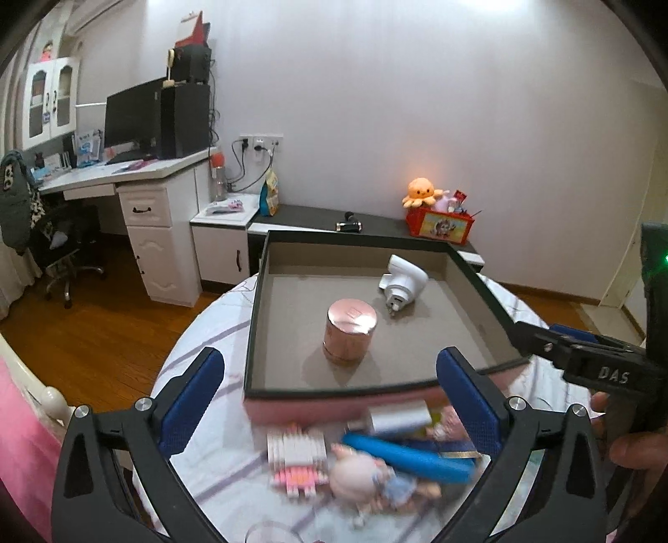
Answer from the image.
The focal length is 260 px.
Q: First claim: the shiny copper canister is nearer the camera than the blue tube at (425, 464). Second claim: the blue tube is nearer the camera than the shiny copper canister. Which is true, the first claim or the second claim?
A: the second claim
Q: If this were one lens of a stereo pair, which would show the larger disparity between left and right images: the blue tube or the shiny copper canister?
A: the blue tube
